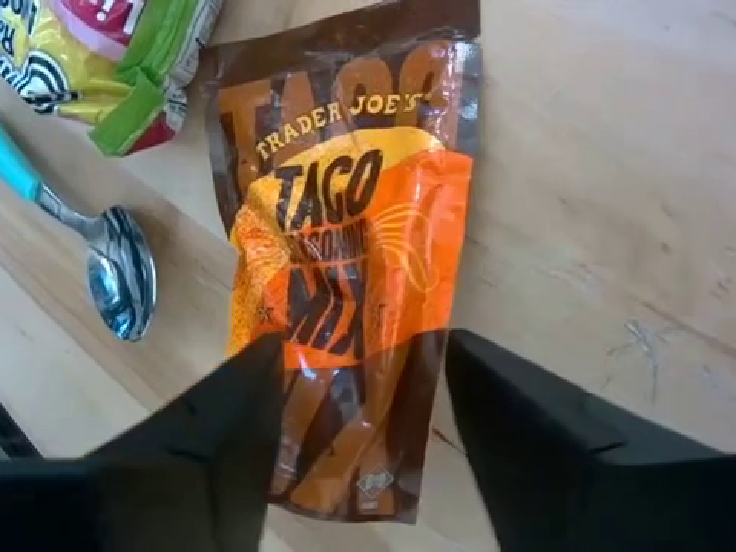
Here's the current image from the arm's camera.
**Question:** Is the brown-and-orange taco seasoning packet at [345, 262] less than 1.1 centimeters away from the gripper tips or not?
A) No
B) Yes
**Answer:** A

